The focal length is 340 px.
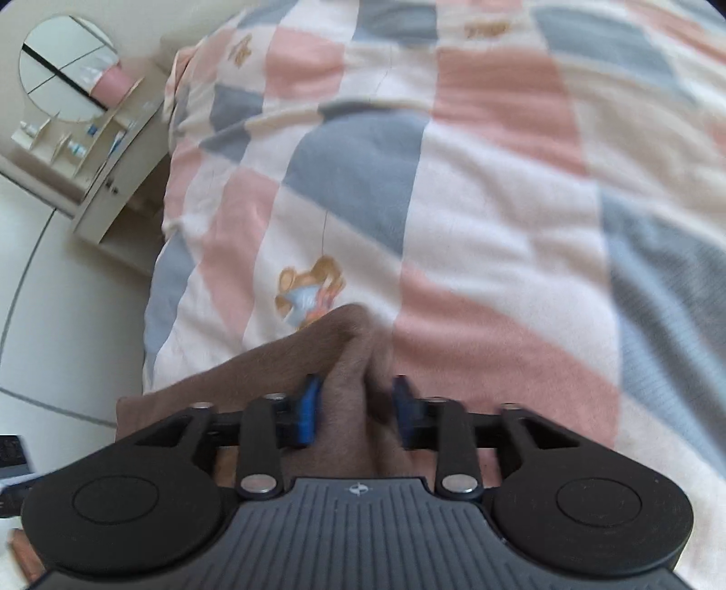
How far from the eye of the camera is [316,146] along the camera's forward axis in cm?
26.4

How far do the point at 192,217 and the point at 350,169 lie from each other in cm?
23.4

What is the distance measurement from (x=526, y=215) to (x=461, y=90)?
0.147 metres

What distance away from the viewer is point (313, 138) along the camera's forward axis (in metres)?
0.272

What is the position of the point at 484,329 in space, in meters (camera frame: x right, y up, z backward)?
(0.059, -0.009, -0.157)

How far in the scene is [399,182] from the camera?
21.1 centimetres

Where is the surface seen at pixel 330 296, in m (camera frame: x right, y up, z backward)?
(-0.020, 0.009, -0.210)

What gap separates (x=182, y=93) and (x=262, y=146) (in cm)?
40.5

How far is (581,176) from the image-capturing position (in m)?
0.166

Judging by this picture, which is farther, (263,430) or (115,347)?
(115,347)

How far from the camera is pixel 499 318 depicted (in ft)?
0.511

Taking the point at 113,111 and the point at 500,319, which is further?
the point at 113,111

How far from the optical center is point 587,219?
15.5cm

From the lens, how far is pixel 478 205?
0.184m

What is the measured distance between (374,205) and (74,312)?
128.8 cm

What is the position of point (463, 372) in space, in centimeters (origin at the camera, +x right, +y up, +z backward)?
(4.9, -3.0, -15.6)

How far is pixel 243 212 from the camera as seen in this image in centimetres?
29.0

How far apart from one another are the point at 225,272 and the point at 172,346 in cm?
8.9

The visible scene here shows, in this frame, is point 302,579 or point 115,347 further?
point 115,347

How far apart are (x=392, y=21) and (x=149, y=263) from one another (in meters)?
1.223

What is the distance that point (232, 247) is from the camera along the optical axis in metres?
0.283

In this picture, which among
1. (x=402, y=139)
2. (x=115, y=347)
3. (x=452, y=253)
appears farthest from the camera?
(x=115, y=347)

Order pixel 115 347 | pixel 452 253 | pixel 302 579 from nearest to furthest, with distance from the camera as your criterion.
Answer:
pixel 302 579
pixel 452 253
pixel 115 347
